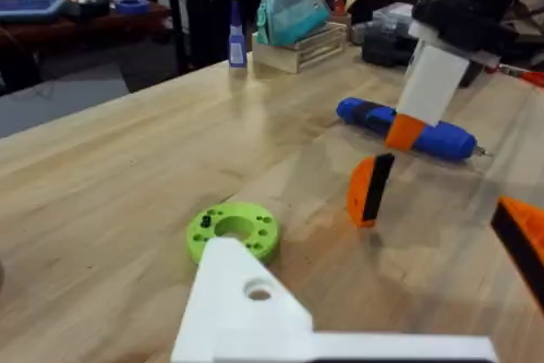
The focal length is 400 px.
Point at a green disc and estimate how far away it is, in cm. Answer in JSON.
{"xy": [242, 221], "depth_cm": 40.5}
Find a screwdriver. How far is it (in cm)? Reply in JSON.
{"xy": [446, 142], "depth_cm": 52.6}
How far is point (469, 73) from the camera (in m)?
0.75
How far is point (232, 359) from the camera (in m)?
0.09
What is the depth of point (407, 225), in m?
0.44
